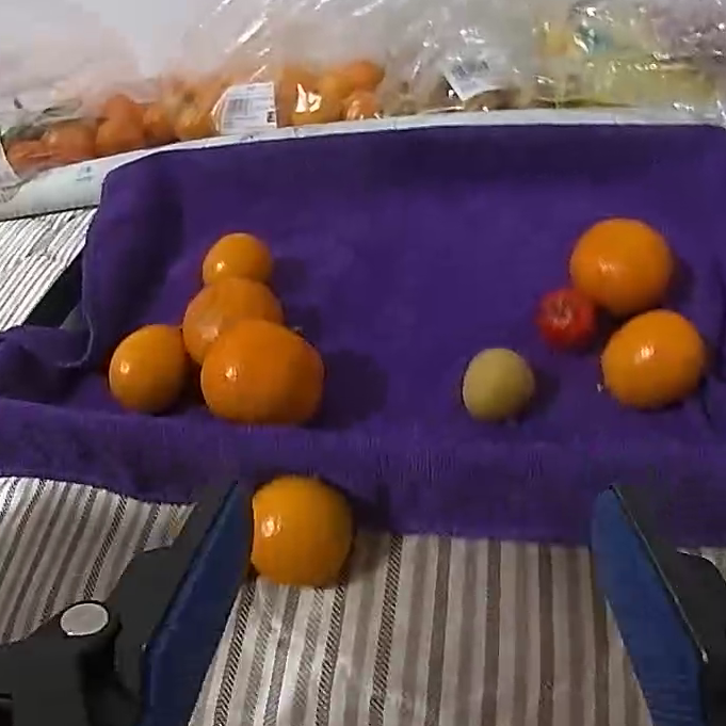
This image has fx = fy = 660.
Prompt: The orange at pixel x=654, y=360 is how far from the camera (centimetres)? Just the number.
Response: 20.9

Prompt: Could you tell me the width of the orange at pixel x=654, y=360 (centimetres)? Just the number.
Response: 3.7

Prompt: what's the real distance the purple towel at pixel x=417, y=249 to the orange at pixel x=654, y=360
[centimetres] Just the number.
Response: 14.0

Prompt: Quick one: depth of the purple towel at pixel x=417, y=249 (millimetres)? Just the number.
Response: 314

